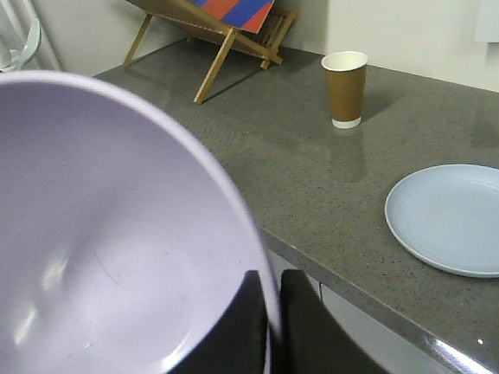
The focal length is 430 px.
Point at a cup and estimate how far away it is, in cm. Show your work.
Position in the image: (344, 67)
Edges: (343, 52), (356, 124)
Size in the image = √((356 − 343)² + (124 − 52)²) = 73 px
Actual size ≈ 14.4 cm
Depth = focal length × actual size / size in the image = 430 × 14.4 / 73 = 84.8 cm
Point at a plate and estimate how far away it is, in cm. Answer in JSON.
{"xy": [473, 221], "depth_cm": 61.0}
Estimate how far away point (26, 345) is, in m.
0.15
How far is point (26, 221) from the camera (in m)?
0.15
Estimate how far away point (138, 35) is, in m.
1.34
